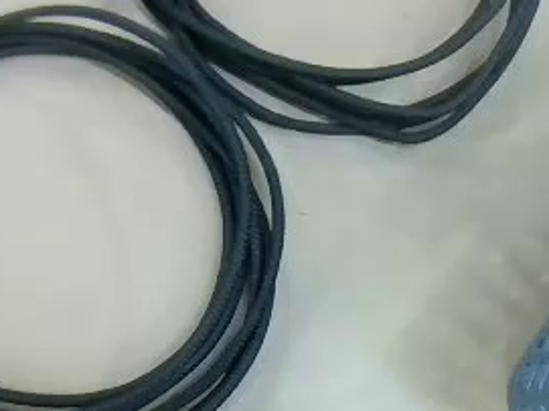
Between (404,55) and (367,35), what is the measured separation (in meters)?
0.017

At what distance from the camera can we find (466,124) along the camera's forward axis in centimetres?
28.6

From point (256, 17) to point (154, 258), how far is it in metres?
0.106

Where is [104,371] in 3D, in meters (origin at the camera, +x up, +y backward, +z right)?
(-0.056, -0.245, -0.059)

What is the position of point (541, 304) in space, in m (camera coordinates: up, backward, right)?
(-0.036, -0.267, 0.102)

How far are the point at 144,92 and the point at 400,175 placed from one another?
0.102m

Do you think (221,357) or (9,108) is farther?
(9,108)

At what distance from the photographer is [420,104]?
273mm

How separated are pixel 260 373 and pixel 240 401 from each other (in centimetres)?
1.2

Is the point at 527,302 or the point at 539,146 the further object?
the point at 539,146

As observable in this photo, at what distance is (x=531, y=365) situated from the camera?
0.242 m

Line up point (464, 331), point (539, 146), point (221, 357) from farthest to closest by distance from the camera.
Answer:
1. point (539, 146)
2. point (464, 331)
3. point (221, 357)

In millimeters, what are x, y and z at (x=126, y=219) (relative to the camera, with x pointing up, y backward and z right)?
(-4, -262, -53)

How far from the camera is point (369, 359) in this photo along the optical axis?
255 mm

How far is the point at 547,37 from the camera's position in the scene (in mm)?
304

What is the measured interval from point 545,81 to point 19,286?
0.226 m

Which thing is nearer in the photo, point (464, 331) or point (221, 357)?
point (221, 357)

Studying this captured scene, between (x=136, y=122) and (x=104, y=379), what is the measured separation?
0.313 feet

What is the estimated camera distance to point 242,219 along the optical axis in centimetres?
24.9

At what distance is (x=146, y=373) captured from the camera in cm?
23.6

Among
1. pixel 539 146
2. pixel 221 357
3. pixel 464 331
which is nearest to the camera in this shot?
pixel 221 357

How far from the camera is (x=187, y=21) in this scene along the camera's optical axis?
0.269m

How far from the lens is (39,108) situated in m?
0.272
